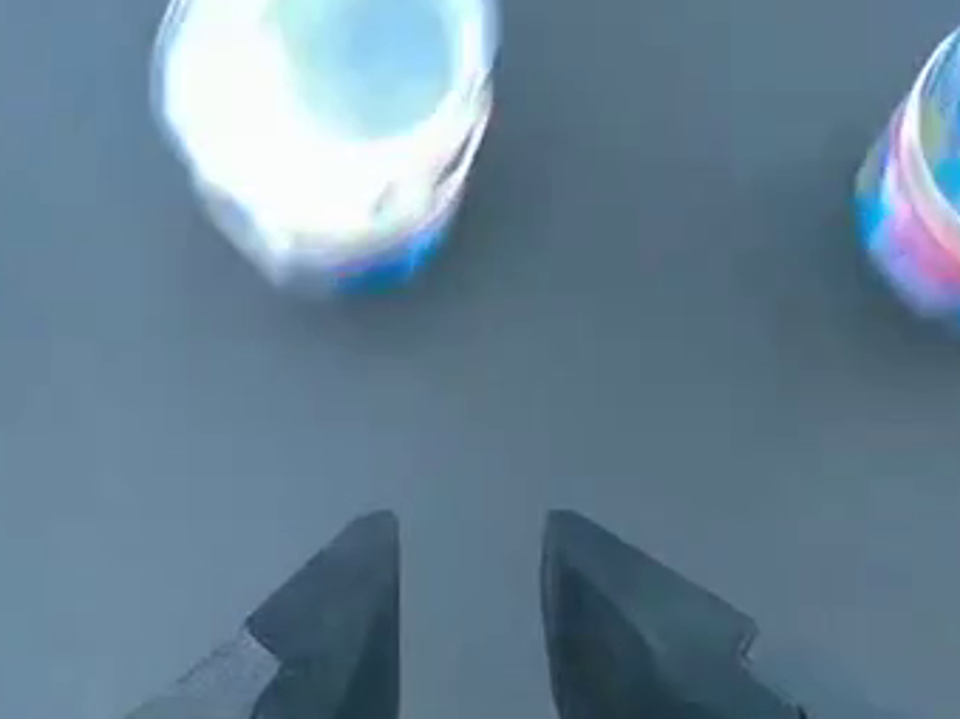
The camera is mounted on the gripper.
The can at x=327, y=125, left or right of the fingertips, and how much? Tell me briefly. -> Looks like 2.3 cm to the left.
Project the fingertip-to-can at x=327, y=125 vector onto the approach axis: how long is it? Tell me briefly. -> That'd be 14.7 cm.
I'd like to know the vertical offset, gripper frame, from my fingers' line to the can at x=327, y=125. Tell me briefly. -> A correction of 4.3 cm up.
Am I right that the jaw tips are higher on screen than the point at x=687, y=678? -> Yes.
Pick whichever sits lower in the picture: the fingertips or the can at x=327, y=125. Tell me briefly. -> The fingertips are lower in the picture.
